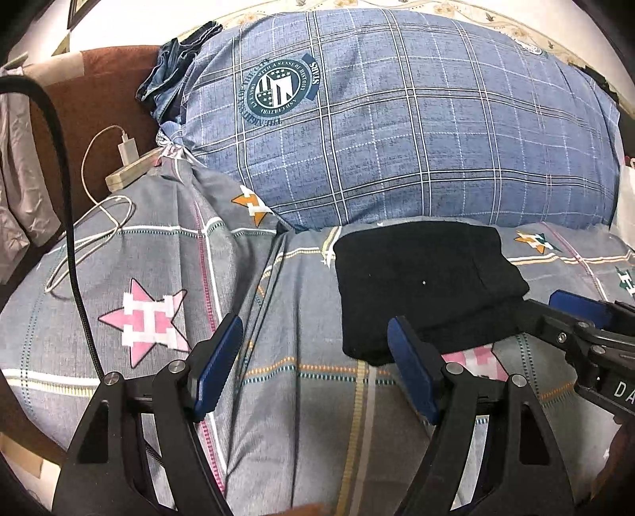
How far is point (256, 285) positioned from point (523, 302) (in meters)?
0.329

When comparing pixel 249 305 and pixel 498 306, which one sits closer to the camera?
pixel 498 306

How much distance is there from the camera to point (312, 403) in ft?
0.611

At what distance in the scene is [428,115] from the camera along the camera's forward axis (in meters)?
0.331

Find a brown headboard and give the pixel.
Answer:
(99, 103)

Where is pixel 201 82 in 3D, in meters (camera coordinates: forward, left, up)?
(0.345, 0.218, 0.345)

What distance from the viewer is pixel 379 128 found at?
355mm

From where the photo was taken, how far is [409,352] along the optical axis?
0.283 feet

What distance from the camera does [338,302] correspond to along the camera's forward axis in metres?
0.281

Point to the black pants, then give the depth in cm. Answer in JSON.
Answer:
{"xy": [424, 285], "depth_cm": 23.6}

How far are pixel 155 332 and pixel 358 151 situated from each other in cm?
38.3

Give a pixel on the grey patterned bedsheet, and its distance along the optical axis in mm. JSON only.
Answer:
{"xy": [285, 397], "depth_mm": 191}

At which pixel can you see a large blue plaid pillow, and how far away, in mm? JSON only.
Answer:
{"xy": [397, 131], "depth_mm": 351}

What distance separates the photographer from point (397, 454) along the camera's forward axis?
0.448 ft

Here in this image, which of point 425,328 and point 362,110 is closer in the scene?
point 425,328

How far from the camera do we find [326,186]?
1.321 ft

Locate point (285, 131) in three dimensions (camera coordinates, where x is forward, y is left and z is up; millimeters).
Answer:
(378, 49, 221)

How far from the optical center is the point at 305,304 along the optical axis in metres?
0.287

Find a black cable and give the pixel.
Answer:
(67, 222)

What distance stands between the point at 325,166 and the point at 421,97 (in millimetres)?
215

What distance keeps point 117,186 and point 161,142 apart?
0.513 ft
